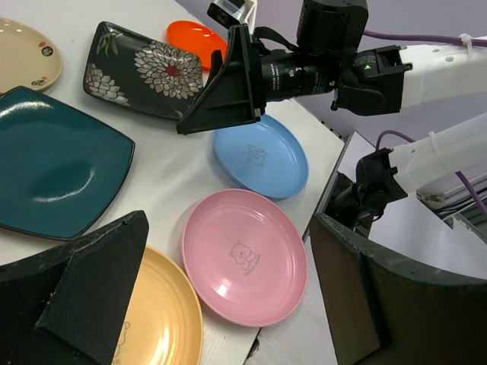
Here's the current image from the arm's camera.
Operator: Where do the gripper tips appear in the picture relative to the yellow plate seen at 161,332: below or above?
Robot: above
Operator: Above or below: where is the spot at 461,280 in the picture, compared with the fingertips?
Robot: below
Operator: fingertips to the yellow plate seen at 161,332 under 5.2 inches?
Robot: no
